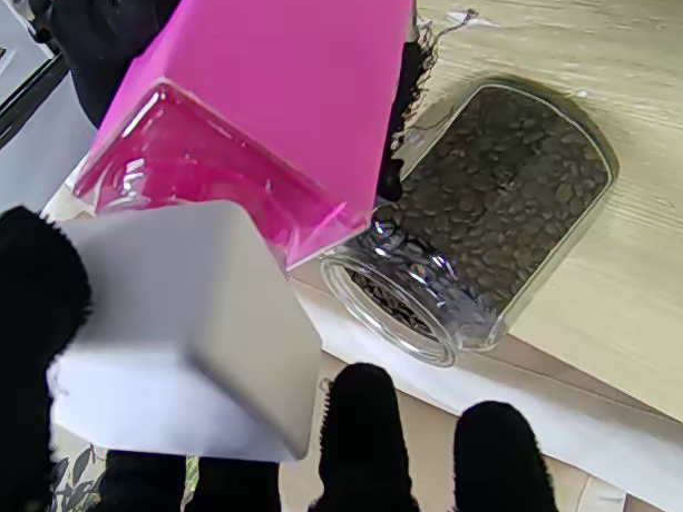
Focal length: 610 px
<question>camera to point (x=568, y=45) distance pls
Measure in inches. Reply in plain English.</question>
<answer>The distance from the camera to point (x=568, y=45) is 13.2 in.</answer>
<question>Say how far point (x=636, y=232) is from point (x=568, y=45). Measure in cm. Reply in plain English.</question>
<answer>The Euclidean distance from point (x=636, y=232) to point (x=568, y=45) measures 13.6 cm.</answer>
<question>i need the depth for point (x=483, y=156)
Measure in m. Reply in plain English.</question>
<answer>The camera is separated from point (x=483, y=156) by 0.350 m.</answer>
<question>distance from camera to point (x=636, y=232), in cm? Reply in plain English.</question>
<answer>From the viewpoint of this photo, point (x=636, y=232) is 41.2 cm away.</answer>
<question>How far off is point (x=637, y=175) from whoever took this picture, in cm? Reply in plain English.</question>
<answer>The distance from the camera to point (x=637, y=175) is 37.3 cm.</answer>
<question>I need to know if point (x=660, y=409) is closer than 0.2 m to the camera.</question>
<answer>No.</answer>
